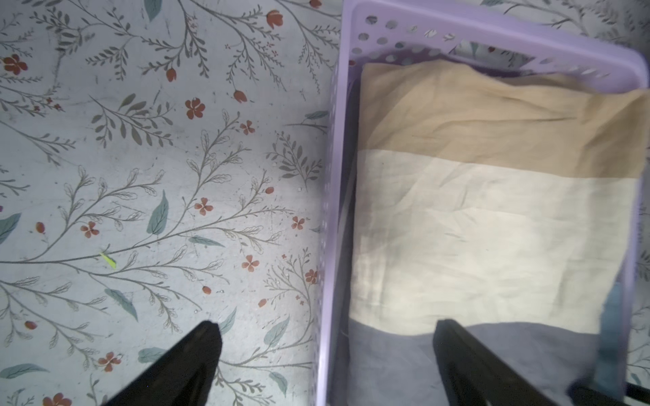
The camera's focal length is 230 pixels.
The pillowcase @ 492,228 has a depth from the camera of 14.3 centimeters.
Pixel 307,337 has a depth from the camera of 21.8 centimeters.
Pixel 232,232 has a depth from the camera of 20.5 centimeters.
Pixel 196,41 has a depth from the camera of 19.8 centimeters.
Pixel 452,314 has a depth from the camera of 14.8 centimeters.
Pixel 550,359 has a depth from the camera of 16.0 centimeters.
